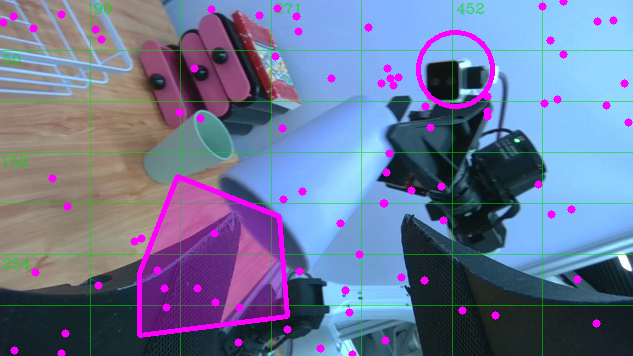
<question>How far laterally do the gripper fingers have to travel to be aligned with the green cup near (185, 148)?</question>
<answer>left by 0.206m</answer>
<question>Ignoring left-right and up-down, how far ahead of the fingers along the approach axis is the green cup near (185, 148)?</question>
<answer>approx. 0.265m</answer>
